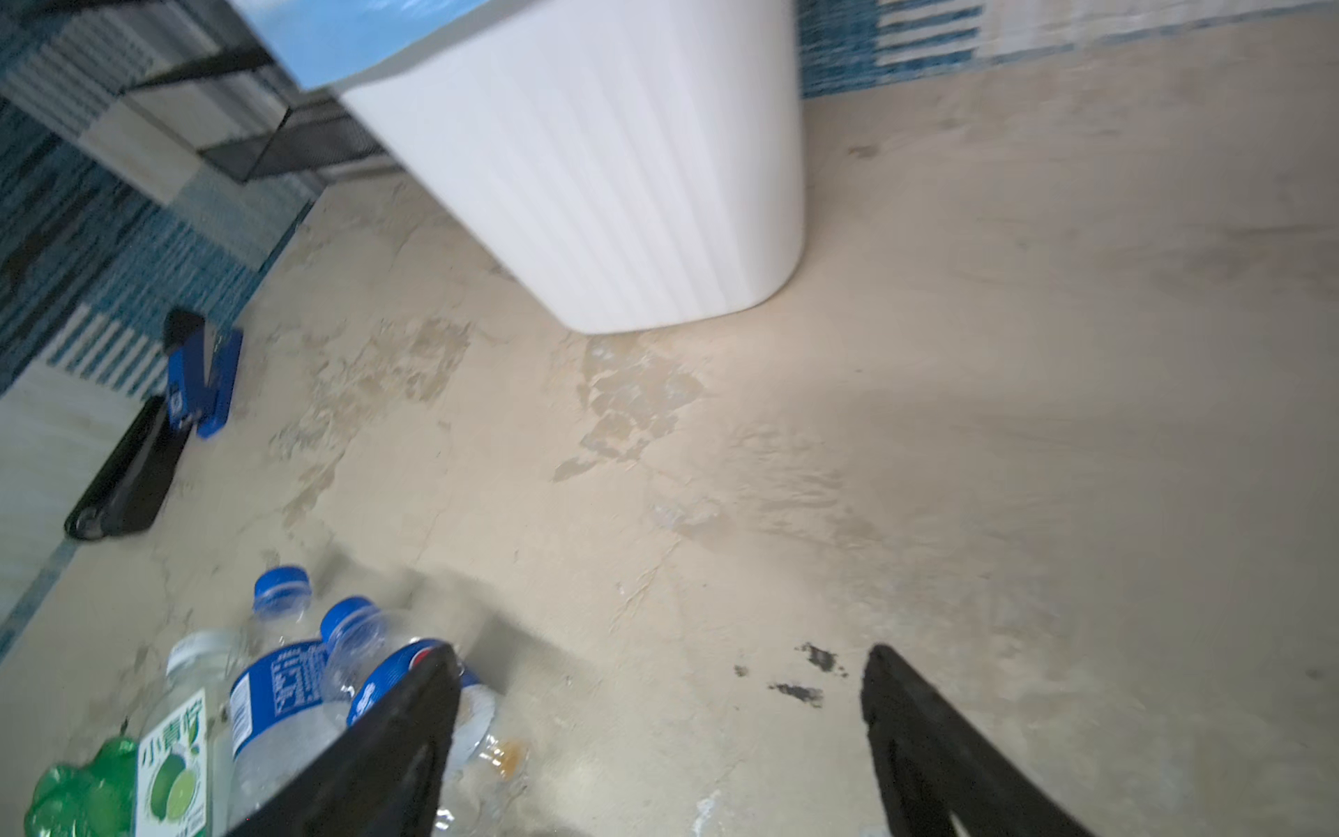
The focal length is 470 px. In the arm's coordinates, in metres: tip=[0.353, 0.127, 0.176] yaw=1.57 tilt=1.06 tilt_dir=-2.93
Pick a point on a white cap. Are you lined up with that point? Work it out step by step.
White cap: at (202, 643)
Where the gripper would land if lowered vertically: (775, 704)
Gap right in the picture ≈ -0.378 m
Gap up in the picture ≈ 0.038 m
Picture right, in the arm's axes = (cos(yaw), sin(yaw)) = (cos(1.57), sin(1.57)) = (0.001, 1.000)
Picture up, in the arm's axes = (-sin(yaw), cos(yaw)) = (-1.000, 0.001)
Move = gap right · picture right + gap up · picture up = -0.378 · (0.001, 1.000) + 0.038 · (-1.000, 0.001) = (-0.038, -0.378) m
Goal = tip + move = (0.353, 0.127) + (-0.038, -0.378) = (0.315, -0.251) m
Length of the move = √((-0.038)² + (-0.378)²) = 0.380 m
Lined up (within 0.02 m)? 0.380 ≥ 0.02, so no
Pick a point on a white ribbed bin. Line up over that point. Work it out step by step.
White ribbed bin: at (597, 126)
Where the gripper would land if lowered vertically: (775, 704)
Gap right in the picture ≈ -0.025 m
Gap up in the picture ≈ 0.193 m
Picture right, in the arm's axes = (cos(yaw), sin(yaw)) = (cos(1.57), sin(1.57)) = (0.001, 1.000)
Picture up, in the arm's axes = (-sin(yaw), cos(yaw)) = (-1.000, 0.001)
Move = gap right · picture right + gap up · picture up = -0.025 · (0.001, 1.000) + 0.193 · (-1.000, 0.001) = (-0.193, -0.025) m
Goal = tip + move = (0.353, 0.127) + (-0.193, -0.025) = (0.160, 0.102) m
Length of the move = √((-0.193)² + (-0.025)²) = 0.195 m
Already lined up (within 0.02 m)? 0.195 ≥ 0.02, so no
